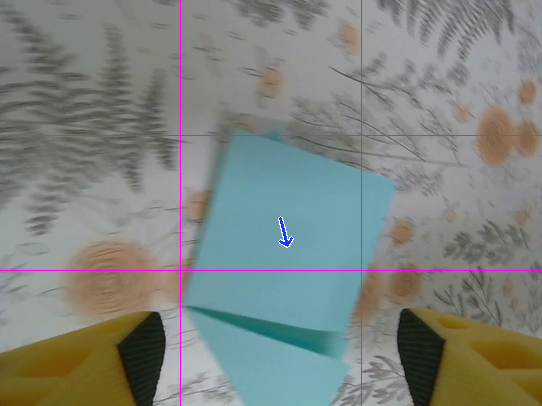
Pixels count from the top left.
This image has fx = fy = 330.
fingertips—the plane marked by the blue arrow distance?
8.5 centimeters

